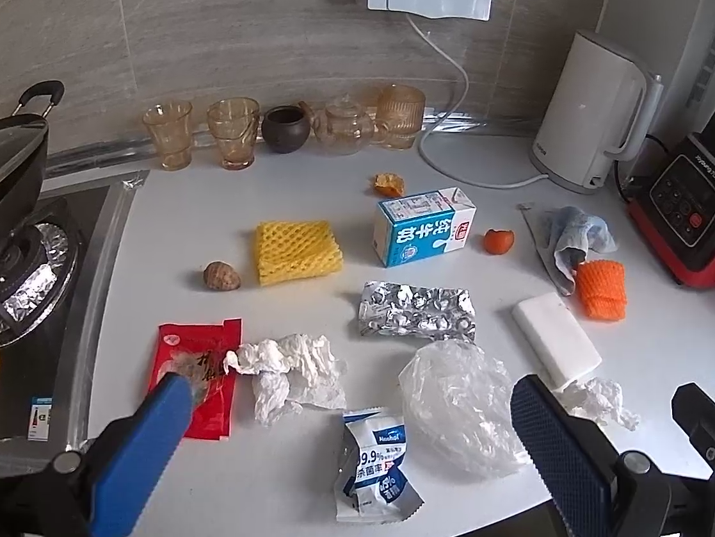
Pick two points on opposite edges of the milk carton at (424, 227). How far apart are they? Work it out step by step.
Real span ≈ 7.4 cm
Edges: (417, 194), (431, 257)
Apparent span = √((431 − 417)² + (257 − 194)²) = 65 px
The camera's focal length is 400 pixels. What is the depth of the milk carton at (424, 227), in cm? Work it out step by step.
Depth = focal length × real span / apparent span = 400 × 7.4 / 65 = 45.5 cm
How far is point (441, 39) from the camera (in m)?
0.532
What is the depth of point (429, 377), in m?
0.326
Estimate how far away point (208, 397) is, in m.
0.316
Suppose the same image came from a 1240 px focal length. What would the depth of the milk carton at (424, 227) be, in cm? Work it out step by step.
Depth = focal length × real span / apparent span = 1240 × 7.4 / 65 = 141.2 cm
